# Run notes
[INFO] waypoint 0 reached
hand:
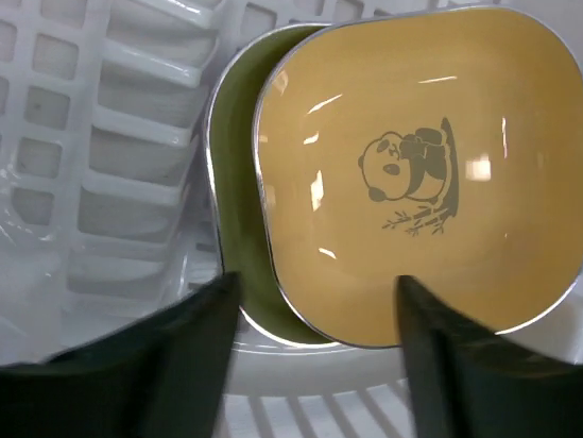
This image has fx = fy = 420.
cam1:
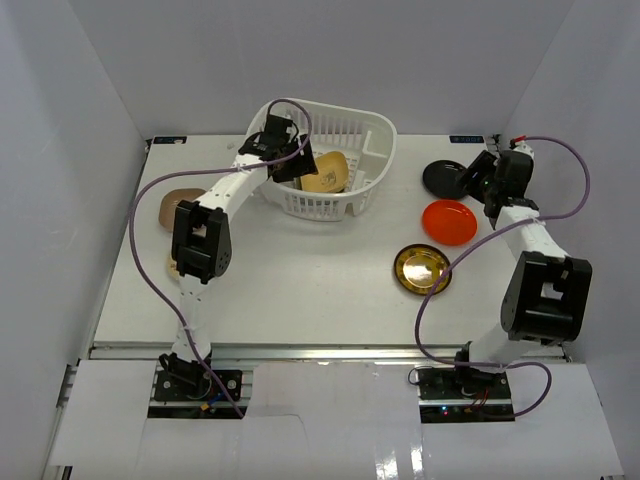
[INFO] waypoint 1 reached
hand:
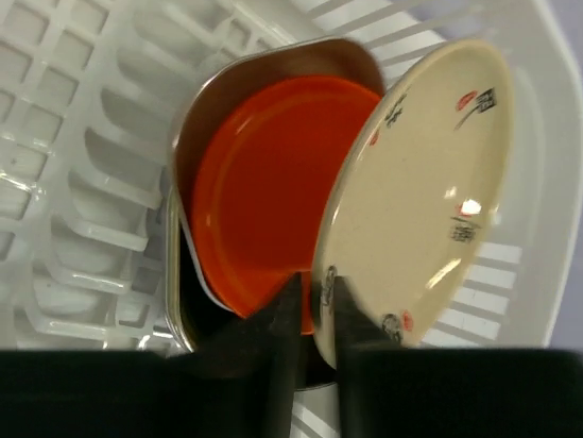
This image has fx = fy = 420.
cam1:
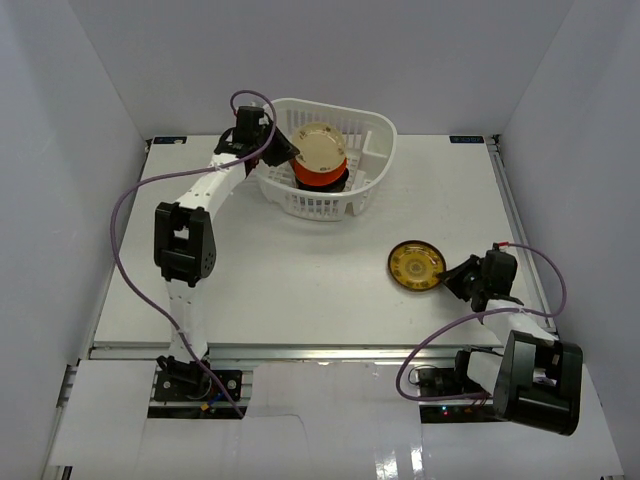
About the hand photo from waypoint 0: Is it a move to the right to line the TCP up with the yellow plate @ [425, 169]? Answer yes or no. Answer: yes
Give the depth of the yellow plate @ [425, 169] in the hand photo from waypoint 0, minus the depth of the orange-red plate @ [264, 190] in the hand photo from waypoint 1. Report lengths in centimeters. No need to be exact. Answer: -3 centimetres
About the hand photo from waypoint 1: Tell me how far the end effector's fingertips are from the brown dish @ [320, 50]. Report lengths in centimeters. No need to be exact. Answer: 12 centimetres
